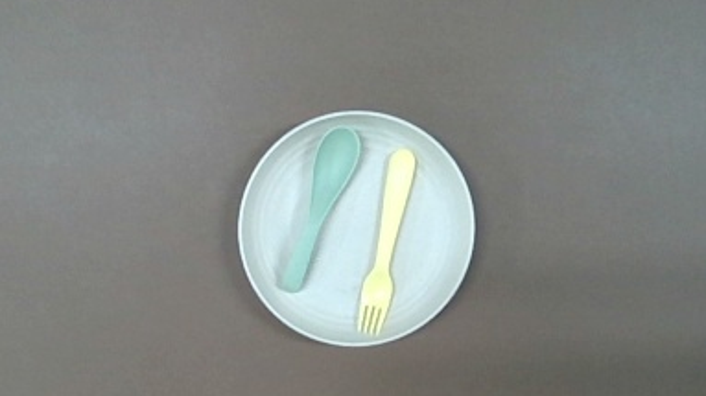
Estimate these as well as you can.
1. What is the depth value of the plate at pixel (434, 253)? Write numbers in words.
sixty-three centimetres
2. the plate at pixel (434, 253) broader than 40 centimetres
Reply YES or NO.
NO
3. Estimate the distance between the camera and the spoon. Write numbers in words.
sixty-one centimetres
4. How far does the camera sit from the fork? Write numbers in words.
sixty-one centimetres
